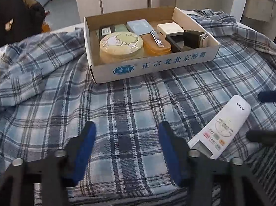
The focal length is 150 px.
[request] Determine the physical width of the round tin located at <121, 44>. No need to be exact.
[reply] 3 inches.
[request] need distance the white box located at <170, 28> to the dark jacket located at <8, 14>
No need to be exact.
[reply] 53 inches.
